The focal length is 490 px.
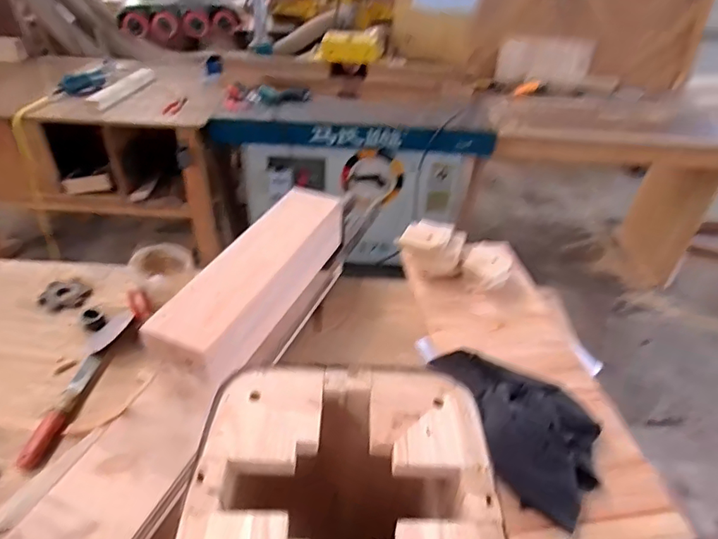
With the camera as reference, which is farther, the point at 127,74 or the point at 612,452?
the point at 127,74

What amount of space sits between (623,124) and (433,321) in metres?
1.49

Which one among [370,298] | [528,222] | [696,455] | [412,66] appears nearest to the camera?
[370,298]

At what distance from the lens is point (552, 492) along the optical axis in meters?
0.71

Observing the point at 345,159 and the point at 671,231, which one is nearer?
the point at 345,159

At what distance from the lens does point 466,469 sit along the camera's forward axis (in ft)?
1.32

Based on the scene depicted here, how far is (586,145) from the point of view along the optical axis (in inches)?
79.97

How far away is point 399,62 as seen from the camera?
202.8 centimetres

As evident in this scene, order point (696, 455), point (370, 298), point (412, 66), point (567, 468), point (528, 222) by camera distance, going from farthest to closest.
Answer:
point (528, 222)
point (412, 66)
point (696, 455)
point (370, 298)
point (567, 468)

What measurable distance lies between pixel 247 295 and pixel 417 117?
154.5 cm

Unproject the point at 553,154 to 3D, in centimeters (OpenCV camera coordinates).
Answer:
(81.7, -48.4, 208.1)

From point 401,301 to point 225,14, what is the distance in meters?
1.84

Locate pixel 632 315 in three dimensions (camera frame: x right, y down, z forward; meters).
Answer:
(1.199, 0.204, 2.177)

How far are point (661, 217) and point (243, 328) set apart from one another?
2088 mm

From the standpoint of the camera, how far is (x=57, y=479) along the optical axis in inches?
27.08

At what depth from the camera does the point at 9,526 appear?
2.110 ft

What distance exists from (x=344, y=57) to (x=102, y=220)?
5.019 ft

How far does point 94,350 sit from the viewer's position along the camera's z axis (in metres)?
0.93

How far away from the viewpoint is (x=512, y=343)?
98.6 centimetres

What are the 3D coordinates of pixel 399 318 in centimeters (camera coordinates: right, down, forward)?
(8.8, 10.7, 107.5)

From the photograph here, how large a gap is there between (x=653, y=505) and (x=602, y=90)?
200.3 cm

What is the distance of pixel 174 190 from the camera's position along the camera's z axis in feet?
6.89

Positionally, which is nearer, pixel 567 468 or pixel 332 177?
pixel 567 468
